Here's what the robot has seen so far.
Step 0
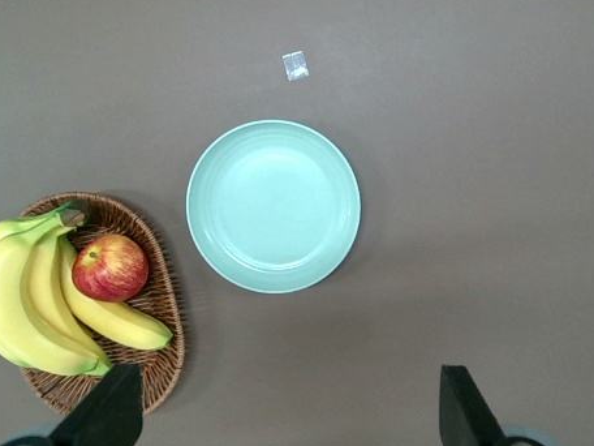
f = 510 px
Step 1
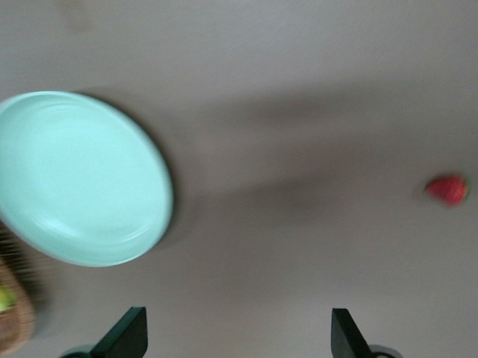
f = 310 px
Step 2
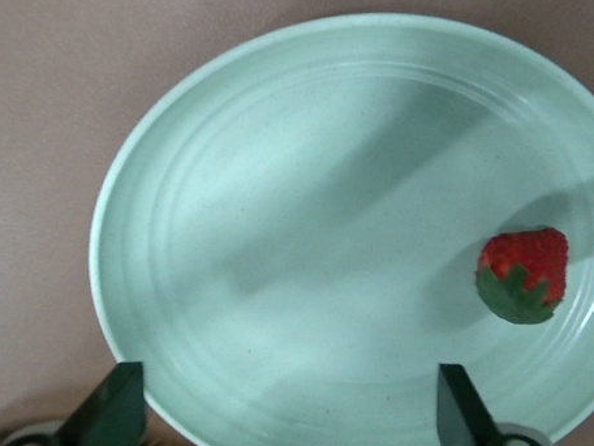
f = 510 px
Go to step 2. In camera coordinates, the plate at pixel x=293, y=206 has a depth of 18.8 cm.
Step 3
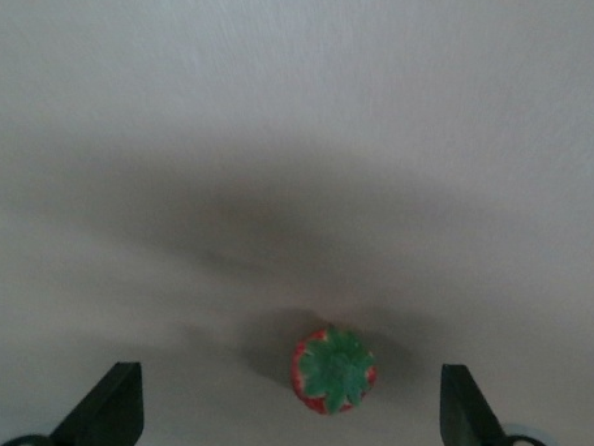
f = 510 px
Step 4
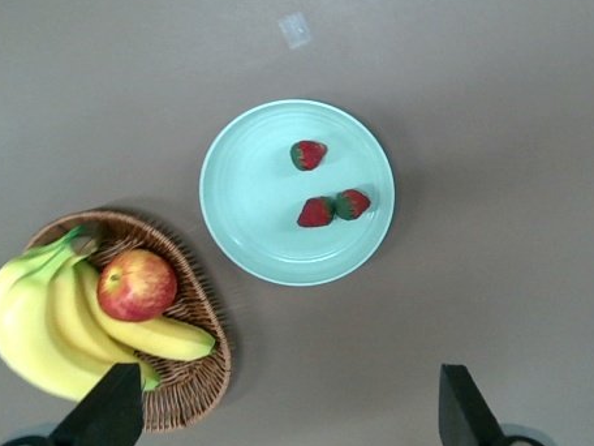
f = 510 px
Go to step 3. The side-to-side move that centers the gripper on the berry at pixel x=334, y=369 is 1.4 cm to the right.
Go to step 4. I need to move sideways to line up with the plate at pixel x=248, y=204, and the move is 7.2 cm to the left.
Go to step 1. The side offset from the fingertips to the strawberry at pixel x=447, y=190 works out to 19.8 cm to the right.
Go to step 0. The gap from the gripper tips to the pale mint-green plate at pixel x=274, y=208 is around 43.1 cm.
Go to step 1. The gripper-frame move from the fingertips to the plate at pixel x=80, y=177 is 18.9 cm to the left, 6.7 cm up and 18.6 cm forward.
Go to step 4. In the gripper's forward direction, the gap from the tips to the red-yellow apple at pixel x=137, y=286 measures 33.5 cm.
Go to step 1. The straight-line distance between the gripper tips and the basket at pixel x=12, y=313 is 42.6 cm.
